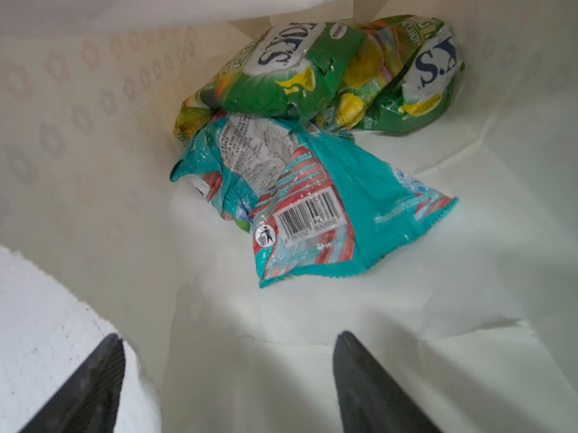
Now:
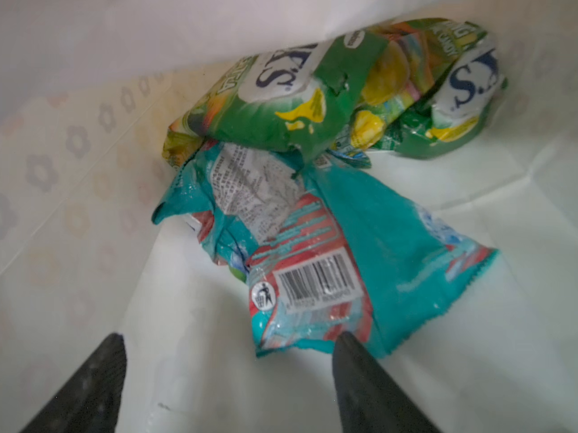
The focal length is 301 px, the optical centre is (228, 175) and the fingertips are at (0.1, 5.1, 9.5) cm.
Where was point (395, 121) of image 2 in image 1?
[374, 102]
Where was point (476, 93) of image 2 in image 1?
[438, 74]
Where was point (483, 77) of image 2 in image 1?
[443, 61]
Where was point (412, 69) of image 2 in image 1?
[385, 57]
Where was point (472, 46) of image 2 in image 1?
[433, 34]
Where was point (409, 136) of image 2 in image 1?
[385, 113]
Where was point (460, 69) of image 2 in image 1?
[424, 54]
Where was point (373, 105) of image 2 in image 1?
[354, 88]
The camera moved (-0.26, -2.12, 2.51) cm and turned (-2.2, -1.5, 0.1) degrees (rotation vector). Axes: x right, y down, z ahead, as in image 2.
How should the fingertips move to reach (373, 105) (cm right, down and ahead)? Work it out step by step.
Match in image 1: (354, 88)
Lens distortion: small, but non-square pixels can throw off triangulation
Estimated depth ~ 16.7 cm
Right of the camera ~ 8.0 cm
Down from the camera ~ -3.6 cm
From the fingertips = (right, down, depth) - fingertips = (8.0, -3.6, 16.7) - (0.1, 5.1, 9.5) = (7.9, -8.7, 7.2) cm
Is that point where the fingertips would close? no
